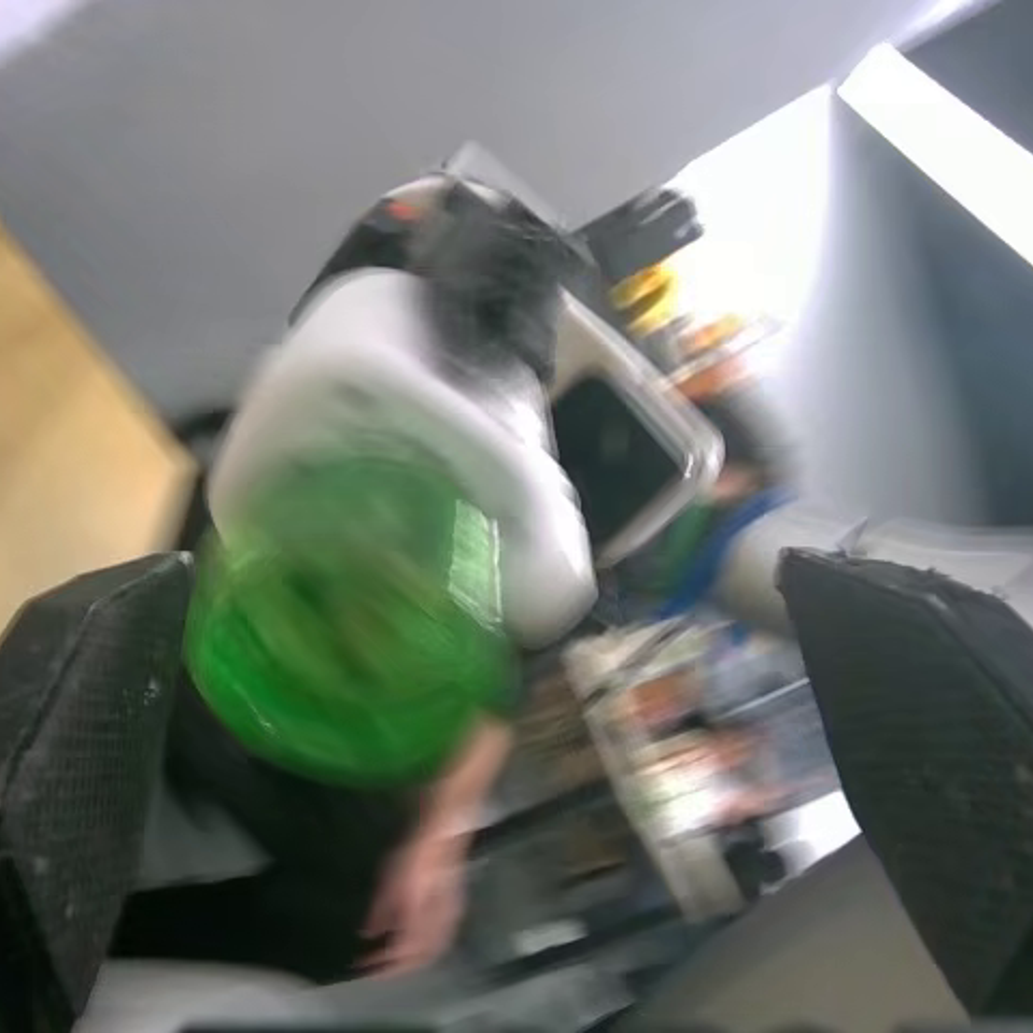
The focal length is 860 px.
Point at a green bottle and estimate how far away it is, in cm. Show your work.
Position in the image: (349, 704)
Opposite edges: (324, 459), (365, 784)
Size in pixels = sqrt((365 - 324)**2 + (784 - 459)**2) = 328 px
True size ~ 4.4 cm
Distance from the camera = focal length * true size / size in pixels = 860 * 4.4 / 328 = 11.5 cm
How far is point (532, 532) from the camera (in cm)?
13.2
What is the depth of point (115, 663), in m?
0.079
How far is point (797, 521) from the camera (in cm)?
34.4
